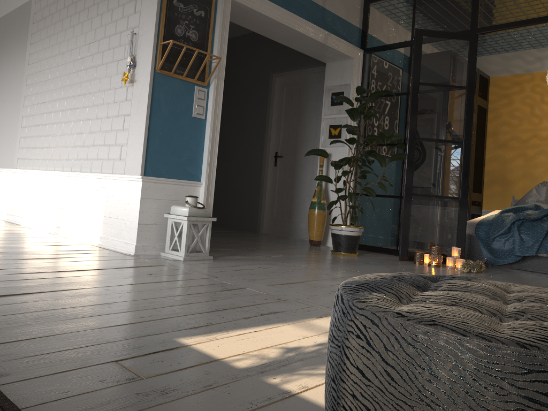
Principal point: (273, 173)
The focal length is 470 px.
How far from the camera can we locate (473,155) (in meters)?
6.80

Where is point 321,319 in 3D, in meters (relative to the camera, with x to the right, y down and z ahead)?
(0.21, 0.64, 2.08)

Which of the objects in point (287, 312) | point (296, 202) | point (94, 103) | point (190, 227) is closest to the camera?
point (287, 312)

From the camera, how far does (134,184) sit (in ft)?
12.0

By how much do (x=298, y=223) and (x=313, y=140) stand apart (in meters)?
1.13

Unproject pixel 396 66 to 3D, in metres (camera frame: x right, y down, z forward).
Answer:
(1.39, -1.21, 5.36)

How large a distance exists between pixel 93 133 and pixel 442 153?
330 centimetres

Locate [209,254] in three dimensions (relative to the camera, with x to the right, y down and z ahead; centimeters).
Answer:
(-54, 68, 394)

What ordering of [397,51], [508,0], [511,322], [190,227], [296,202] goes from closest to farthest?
1. [511,322]
2. [190,227]
3. [508,0]
4. [397,51]
5. [296,202]

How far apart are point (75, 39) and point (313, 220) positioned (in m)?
3.10

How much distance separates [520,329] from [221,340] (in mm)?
1134

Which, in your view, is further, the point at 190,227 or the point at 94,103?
the point at 94,103

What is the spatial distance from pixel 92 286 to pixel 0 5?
225 inches

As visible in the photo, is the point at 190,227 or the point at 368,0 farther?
the point at 368,0

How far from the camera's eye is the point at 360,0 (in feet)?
18.7

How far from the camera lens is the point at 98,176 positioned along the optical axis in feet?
13.3

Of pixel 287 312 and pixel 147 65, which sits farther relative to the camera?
pixel 147 65

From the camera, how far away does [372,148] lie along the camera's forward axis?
17.9 feet

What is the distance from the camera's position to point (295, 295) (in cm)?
254

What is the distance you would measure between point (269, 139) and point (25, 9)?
3.48 meters

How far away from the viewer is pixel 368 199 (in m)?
5.43

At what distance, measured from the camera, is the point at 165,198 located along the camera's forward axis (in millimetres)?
3737

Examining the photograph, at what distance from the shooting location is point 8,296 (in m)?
2.04
